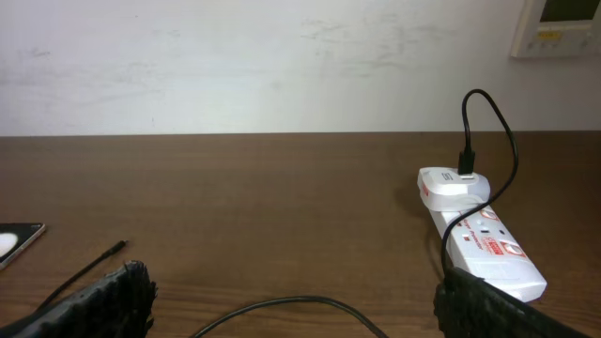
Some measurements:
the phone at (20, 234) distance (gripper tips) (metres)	0.448
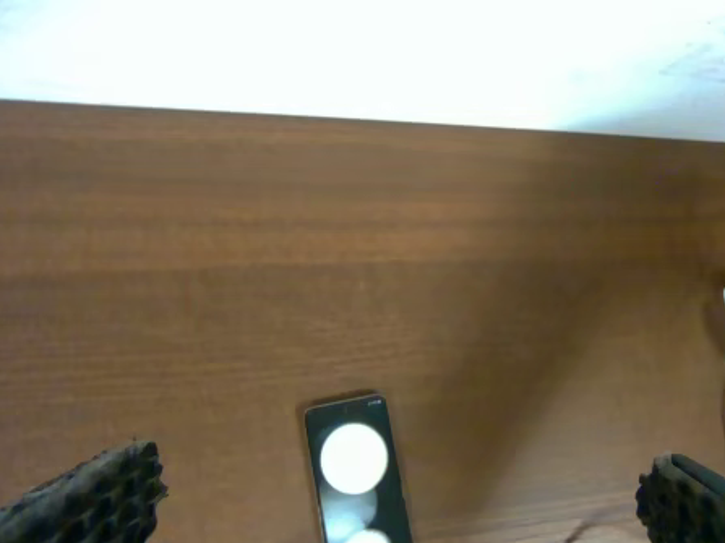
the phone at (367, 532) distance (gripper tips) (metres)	0.367
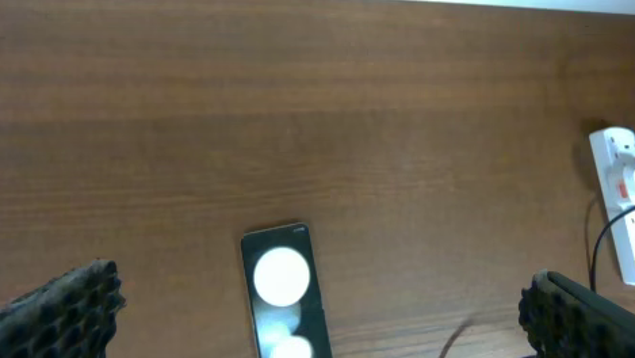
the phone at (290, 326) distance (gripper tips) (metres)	0.365
